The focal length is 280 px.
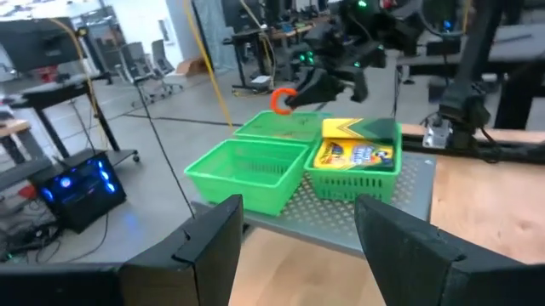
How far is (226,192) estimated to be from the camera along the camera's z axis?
37.5 cm

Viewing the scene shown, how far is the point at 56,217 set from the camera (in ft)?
6.844

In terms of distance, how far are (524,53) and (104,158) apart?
2570 mm

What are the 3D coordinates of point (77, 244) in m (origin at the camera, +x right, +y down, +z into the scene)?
(-1.407, 0.631, 1.943)

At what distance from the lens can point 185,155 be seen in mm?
2907

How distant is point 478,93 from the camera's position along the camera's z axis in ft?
1.999

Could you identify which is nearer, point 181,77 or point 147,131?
point 147,131

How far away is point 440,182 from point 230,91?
455.9cm

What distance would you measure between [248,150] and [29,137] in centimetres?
243.5

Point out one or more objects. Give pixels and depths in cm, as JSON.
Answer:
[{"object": "yellow crayon box", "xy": [353, 153], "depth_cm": 37.4}]

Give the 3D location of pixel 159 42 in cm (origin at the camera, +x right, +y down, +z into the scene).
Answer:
(-224.3, -220.8, 534.4)

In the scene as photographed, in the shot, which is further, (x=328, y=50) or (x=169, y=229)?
(x=169, y=229)

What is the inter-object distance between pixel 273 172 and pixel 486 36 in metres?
0.534

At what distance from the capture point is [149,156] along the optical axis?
305.7 cm

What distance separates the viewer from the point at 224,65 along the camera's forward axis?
577.0 centimetres

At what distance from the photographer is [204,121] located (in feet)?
12.249

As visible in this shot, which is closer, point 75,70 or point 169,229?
point 169,229

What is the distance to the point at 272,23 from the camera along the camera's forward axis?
183.99 inches
